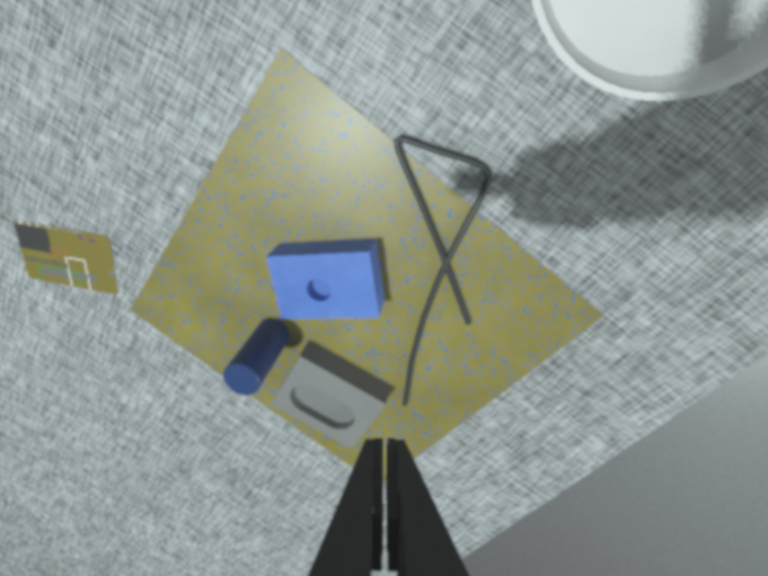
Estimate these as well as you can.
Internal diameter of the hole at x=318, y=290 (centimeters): 1.8 cm
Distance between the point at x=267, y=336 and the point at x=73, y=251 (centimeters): 18.0 cm
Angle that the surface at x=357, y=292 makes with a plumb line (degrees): 90°
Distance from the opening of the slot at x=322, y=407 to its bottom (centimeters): 0.7 cm
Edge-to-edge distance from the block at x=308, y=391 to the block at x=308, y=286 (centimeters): 3.4 cm
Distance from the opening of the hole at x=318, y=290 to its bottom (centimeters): 0.8 cm
